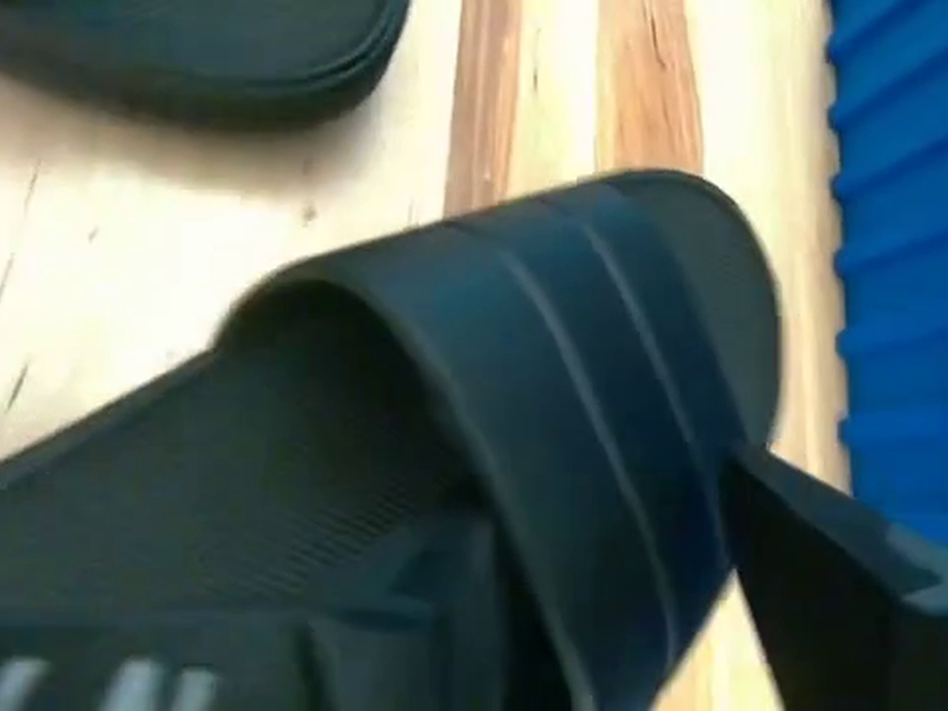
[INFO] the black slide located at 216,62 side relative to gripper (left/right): left
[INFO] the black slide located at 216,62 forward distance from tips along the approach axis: 4 centimeters
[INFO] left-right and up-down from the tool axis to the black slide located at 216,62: left 8 centimeters; up 7 centimeters
